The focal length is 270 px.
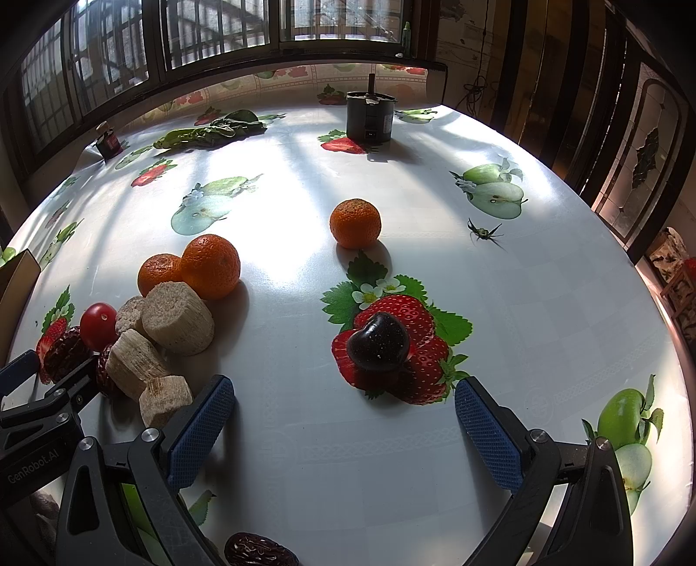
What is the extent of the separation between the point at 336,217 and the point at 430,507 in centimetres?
15.7

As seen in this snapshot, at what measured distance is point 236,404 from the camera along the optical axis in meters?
0.108

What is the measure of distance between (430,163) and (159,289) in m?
0.277

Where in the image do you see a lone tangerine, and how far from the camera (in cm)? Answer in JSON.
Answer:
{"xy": [356, 223], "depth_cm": 14.8}

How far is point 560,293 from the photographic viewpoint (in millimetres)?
142

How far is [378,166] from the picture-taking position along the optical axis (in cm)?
24.0

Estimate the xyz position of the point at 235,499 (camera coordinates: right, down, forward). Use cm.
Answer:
(-4.5, 8.3, 8.2)

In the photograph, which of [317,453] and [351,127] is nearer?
[317,453]

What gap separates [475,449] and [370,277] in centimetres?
10.7

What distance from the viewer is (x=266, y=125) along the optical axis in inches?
13.23

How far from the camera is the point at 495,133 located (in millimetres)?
247

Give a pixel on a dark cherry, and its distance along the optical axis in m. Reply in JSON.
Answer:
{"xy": [379, 342], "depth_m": 0.106}

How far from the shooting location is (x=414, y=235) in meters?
0.176

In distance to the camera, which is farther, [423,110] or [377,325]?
[423,110]

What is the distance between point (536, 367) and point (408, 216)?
0.137 m

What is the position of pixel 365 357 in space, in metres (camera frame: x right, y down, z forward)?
(0.009, 0.023, 0.106)

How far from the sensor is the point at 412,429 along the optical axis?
102mm

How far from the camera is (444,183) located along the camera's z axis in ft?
0.741

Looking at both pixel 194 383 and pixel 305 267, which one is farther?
pixel 305 267
